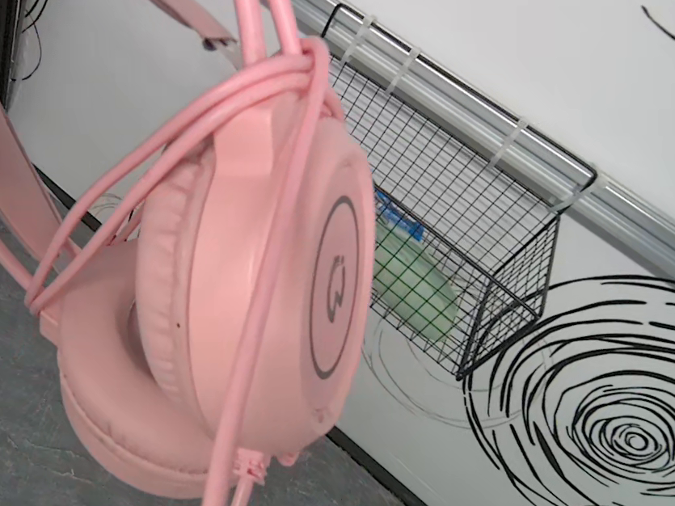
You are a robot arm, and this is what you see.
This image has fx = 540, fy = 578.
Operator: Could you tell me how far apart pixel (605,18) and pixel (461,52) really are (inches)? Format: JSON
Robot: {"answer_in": 4.1}
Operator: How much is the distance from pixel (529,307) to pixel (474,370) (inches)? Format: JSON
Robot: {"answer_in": 6.3}
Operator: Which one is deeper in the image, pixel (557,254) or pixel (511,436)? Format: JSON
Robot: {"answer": "pixel (511,436)"}
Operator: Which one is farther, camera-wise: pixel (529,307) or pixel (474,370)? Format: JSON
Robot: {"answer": "pixel (474,370)"}
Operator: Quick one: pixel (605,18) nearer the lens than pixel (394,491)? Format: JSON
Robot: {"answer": true}
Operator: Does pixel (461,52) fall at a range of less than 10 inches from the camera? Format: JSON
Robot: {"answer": false}
